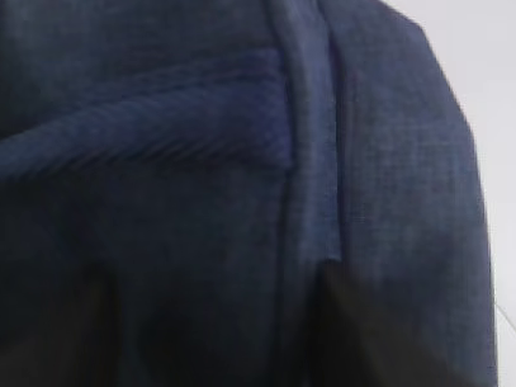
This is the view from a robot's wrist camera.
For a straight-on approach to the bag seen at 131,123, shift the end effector 1 cm left and 4 cm up.
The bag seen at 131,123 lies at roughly 11 cm from the camera.
